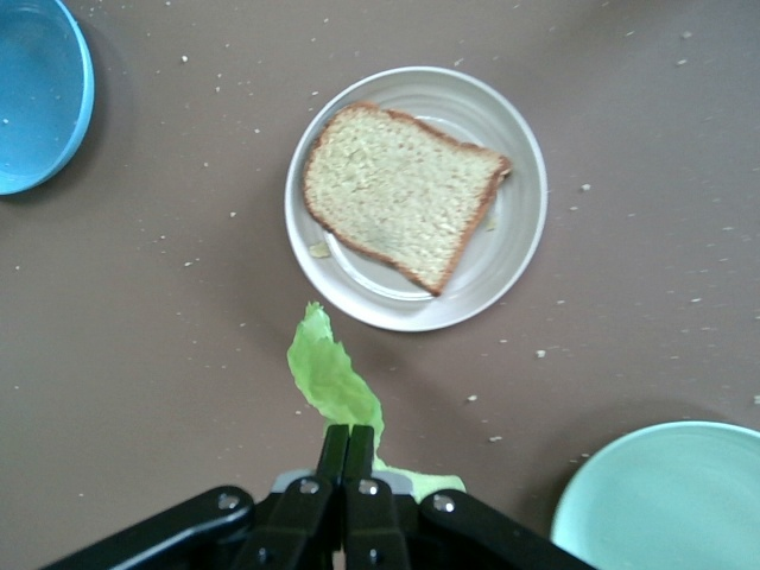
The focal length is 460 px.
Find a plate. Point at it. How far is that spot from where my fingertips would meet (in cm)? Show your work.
Where the fingertips would meet: pixel (352, 454), depth ≈ 16.4 cm
Plate: pixel (455, 101), depth ≈ 34.3 cm
Forward = object depth − fingertip depth = 34.3 − 16.4 = 17.9 cm
Right of the fingertips ≈ 6.5 cm
Down from the fingertips ≈ -19.9 cm
Distance = √(forward² + right² + down²) = √(17.9² + 6.5² + (-19.9)²) = 27.5 cm
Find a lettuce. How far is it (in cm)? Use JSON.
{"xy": [328, 382], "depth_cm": 15.8}
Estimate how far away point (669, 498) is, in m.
0.337
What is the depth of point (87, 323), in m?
0.443
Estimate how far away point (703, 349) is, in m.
0.333
